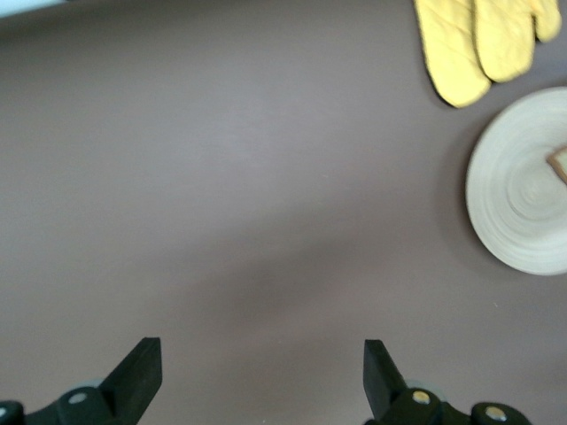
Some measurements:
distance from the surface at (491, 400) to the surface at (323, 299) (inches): 14.9
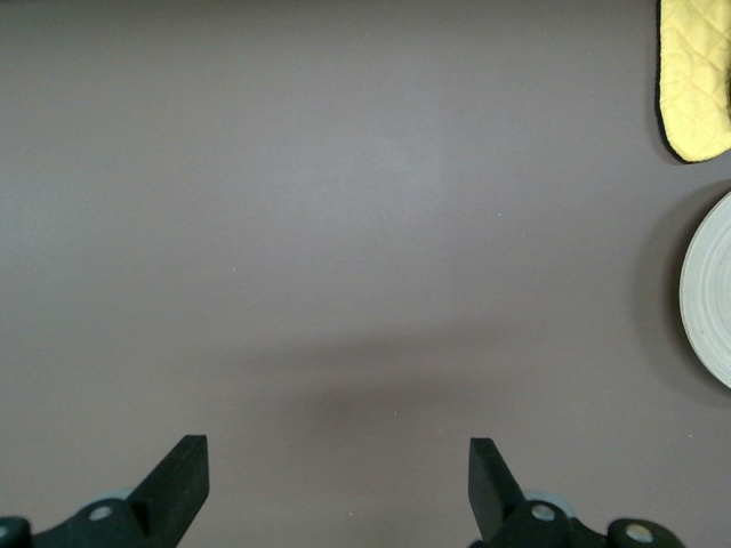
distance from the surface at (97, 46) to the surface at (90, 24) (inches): 1.0
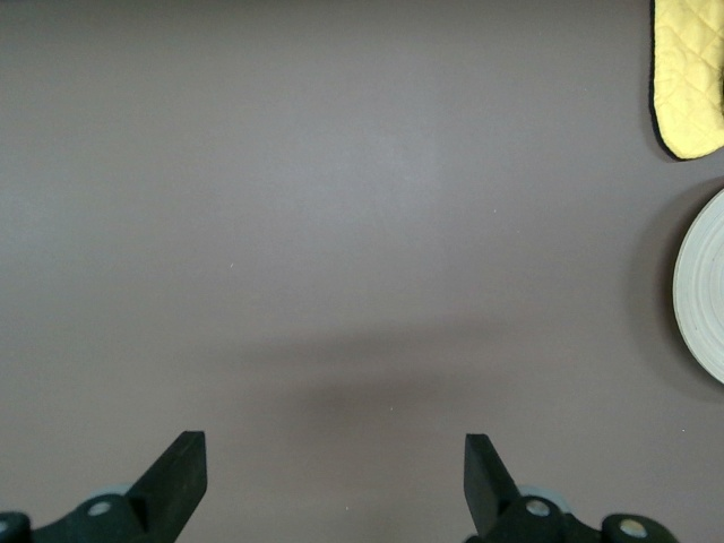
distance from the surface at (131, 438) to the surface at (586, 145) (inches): 27.5
